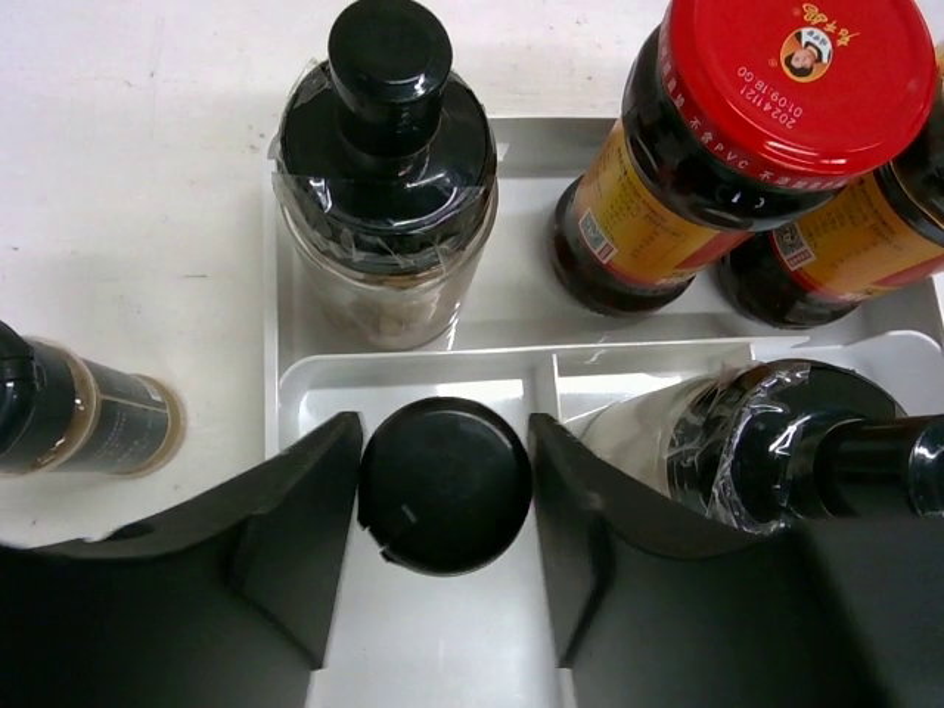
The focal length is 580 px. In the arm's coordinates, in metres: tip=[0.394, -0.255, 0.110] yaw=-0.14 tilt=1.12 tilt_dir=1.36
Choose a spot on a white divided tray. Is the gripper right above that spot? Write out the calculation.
White divided tray: at (418, 640)
Where the gripper would land: (442, 426)
Gap right in the image ≈ -0.001 m
Gap up in the image ≈ -0.073 m
Image right, in the arm's axes = (cos(yaw), sin(yaw)) = (cos(-0.14), sin(-0.14)) = (0.990, -0.140)
Image up, in the arm's axes = (-sin(yaw), cos(yaw)) = (0.140, 0.990)
Move = gap right * image right + gap up * image up = -0.001 * (0.990, -0.140) + (-0.073) * (0.140, 0.990) = (-0.011, -0.072) m
Target = tip + move = (0.394, -0.255) + (-0.011, -0.072) = (0.383, -0.327) m
Length of the move = sqrt((-0.011)^2 + (-0.072)^2) = 0.073 m
Lined up (within 0.02 m)? 0.073 >= 0.02, so no
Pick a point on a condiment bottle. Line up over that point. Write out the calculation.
Condiment bottle: at (385, 180)
Where the gripper would land: (442, 426)
Gap right in the image ≈ -0.016 m
Gap up in the image ≈ 0.056 m
Image right, in the arm's axes = (cos(yaw), sin(yaw)) = (cos(-0.14), sin(-0.14)) = (0.990, -0.140)
Image up, in the arm's axes = (-sin(yaw), cos(yaw)) = (0.140, 0.990)
Move = gap right * image right + gap up * image up = -0.016 * (0.990, -0.140) + 0.056 * (0.140, 0.990) = (-0.008, 0.058) m
Target = tip + move = (0.394, -0.255) + (-0.008, 0.058) = (0.386, -0.197) m
Length of the move = sqrt((-0.008)^2 + 0.058^2) = 0.059 m
Lined up before moving (within 0.02 m)? 0.059 >= 0.02, so no
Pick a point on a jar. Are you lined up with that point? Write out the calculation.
Jar: at (735, 139)
Where the gripper would land: (442, 426)
Gap right in the image ≈ 0.061 m
Gap up in the image ≈ 0.059 m
Image right, in the arm's axes = (cos(yaw), sin(yaw)) = (cos(-0.14), sin(-0.14)) = (0.990, -0.140)
Image up, in the arm's axes = (-sin(yaw), cos(yaw)) = (0.140, 0.990)
Move = gap right * image right + gap up * image up = 0.061 * (0.990, -0.140) + 0.059 * (0.140, 0.990) = (0.069, 0.050) m
Target = tip + move = (0.394, -0.255) + (0.069, 0.050) = (0.463, -0.205) m
Length of the move = sqrt(0.069^2 + 0.050^2) = 0.085 m
Lined up (within 0.02 m)? 0.085 >= 0.02, so no
